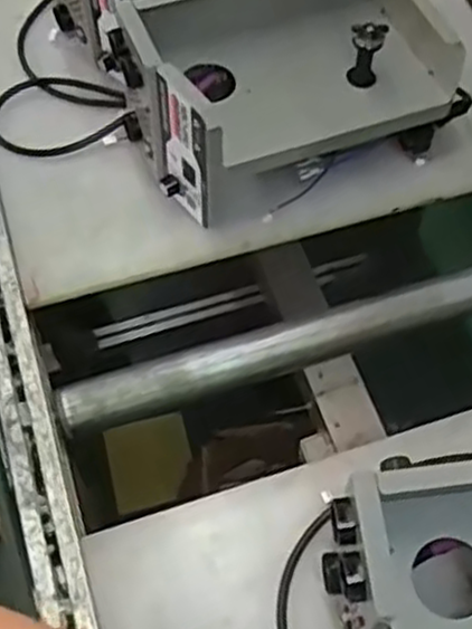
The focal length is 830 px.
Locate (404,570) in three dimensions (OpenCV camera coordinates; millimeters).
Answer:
(115, 174, 561)

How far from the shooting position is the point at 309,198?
83.3cm

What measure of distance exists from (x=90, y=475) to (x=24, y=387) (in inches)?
30.76

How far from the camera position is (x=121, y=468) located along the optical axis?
147.1 centimetres

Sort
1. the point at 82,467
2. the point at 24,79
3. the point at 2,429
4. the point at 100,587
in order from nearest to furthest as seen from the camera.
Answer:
the point at 100,587, the point at 2,429, the point at 24,79, the point at 82,467

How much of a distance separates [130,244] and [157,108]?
0.133m

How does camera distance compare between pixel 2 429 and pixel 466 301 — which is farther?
pixel 466 301

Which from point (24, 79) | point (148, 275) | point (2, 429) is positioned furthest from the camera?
point (24, 79)

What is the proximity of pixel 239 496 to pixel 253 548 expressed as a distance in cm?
4.4

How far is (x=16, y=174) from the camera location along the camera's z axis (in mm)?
851

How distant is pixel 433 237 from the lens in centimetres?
148.6

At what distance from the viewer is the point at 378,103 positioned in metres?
0.785

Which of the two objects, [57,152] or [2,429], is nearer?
[2,429]

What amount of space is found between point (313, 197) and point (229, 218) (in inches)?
3.58

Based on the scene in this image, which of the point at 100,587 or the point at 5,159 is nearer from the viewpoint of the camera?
the point at 100,587

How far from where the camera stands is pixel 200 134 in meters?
0.710

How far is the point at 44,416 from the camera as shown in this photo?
2.361 ft

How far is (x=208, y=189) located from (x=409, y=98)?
8.44 inches

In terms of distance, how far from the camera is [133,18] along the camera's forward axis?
77.5cm

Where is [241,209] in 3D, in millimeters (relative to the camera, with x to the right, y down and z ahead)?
(5, -102, 806)

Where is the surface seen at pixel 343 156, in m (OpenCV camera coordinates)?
(0.108, -0.158, 0.828)

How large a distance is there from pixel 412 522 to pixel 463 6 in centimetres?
68.7

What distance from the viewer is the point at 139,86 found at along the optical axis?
2.503 feet
